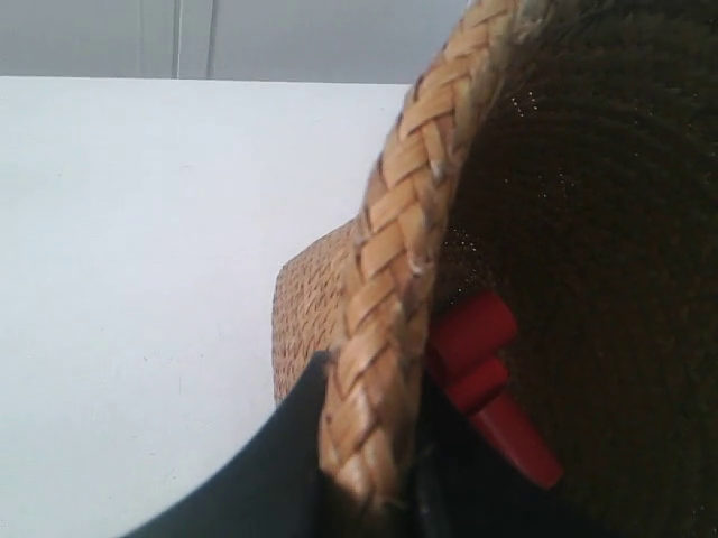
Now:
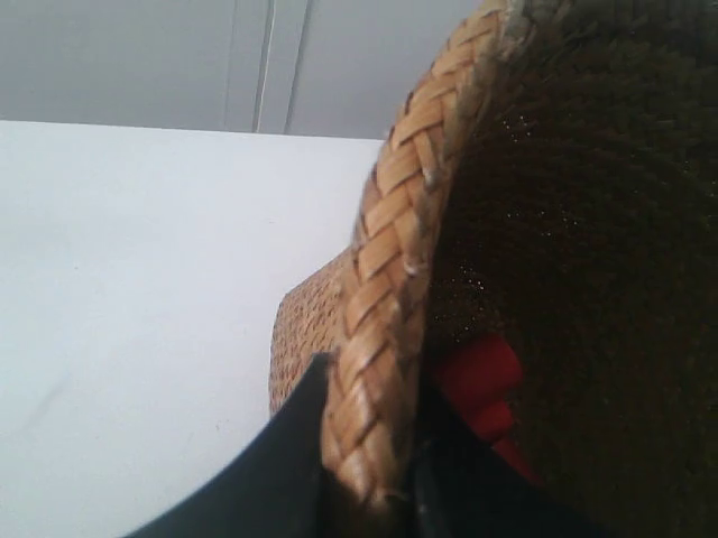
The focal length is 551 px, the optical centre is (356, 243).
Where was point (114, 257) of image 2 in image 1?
[41, 206]
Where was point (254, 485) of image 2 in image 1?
on the gripper
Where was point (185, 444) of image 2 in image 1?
[127, 374]
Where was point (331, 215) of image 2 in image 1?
[261, 157]
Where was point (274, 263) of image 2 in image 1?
[205, 205]
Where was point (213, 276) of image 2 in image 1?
[144, 220]
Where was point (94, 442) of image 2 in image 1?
[36, 378]
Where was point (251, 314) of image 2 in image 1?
[185, 254]
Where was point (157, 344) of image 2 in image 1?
[92, 286]
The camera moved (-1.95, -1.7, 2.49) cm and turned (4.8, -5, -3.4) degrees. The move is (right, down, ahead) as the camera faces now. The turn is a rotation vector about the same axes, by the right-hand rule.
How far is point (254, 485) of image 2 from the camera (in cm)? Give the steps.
In image 1: it moves with the camera, so can't triangulate
Depth by eye ≈ 7.0 cm
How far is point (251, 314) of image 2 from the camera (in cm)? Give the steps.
In image 1: (185, 254)
Lens distortion: small
Without the rotation = (185, 254) rotated by (-4.8, 5, 3.4) degrees = (234, 291)
Parallax in y = 291 - 314 = -23 px
Pixels from centre = 291 - 243 = 48 px
Depth = (focal length * move down - pixels from centre * move ahead) / parallax = (551 * (-1.7) - 48 * 2.49) / (-23) = (-936.7 - 119.52) / (-23) = -1056.22 / (-23) = 45.9 cm
